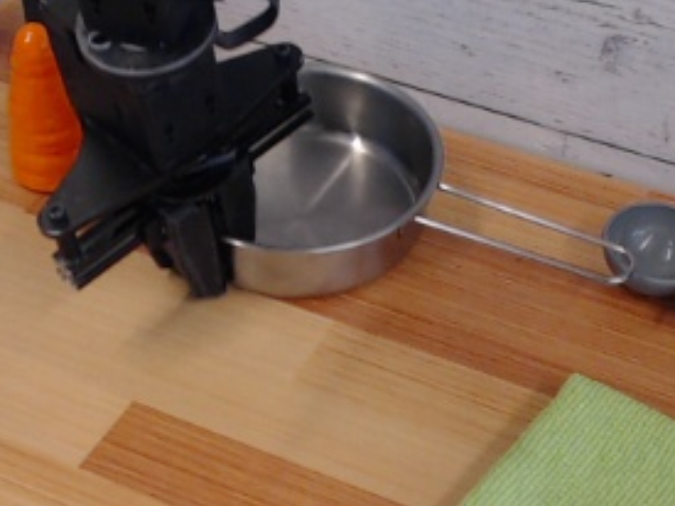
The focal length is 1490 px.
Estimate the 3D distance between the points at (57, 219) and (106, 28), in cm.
6.1
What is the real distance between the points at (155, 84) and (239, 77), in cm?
5.2
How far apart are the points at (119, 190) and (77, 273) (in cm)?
3.1
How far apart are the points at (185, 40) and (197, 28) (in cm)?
0.6
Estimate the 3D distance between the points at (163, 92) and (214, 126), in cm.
3.0
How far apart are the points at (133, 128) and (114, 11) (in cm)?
4.4
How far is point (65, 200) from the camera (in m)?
0.444
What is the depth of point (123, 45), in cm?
41.6
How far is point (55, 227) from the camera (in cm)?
43.8
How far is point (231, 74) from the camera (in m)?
0.471
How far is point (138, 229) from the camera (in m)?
0.466
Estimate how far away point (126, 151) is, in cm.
45.5
